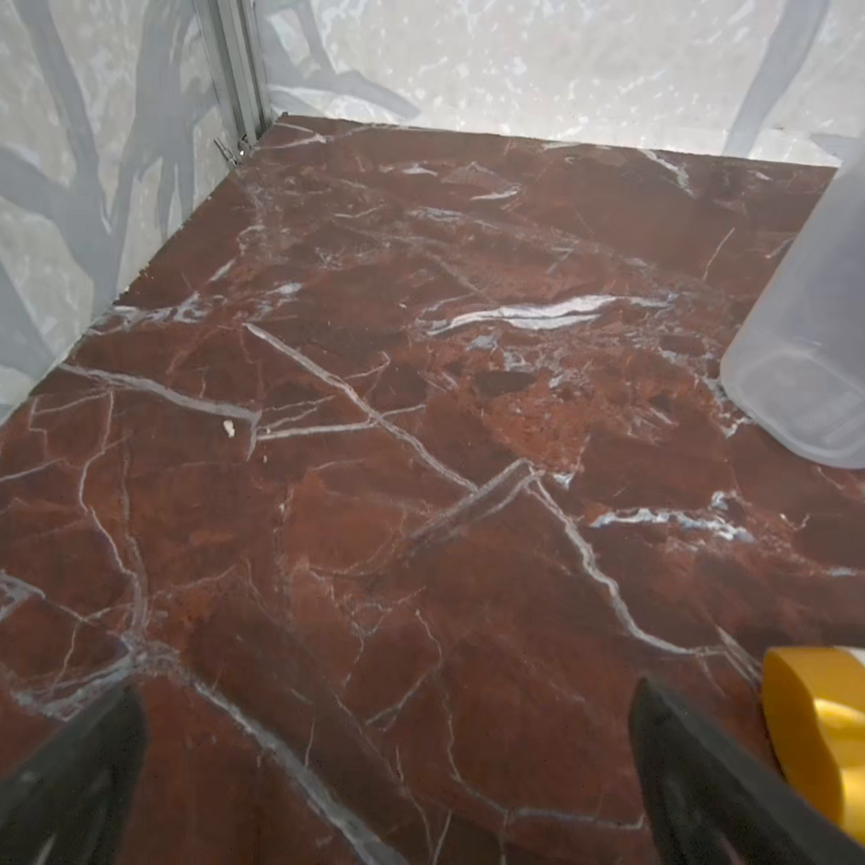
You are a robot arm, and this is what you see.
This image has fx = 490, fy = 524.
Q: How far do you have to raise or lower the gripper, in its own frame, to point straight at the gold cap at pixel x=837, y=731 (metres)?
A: down by 0.030
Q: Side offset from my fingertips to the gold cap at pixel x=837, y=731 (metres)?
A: right by 0.114
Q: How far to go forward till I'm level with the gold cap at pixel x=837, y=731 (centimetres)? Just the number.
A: 1.4
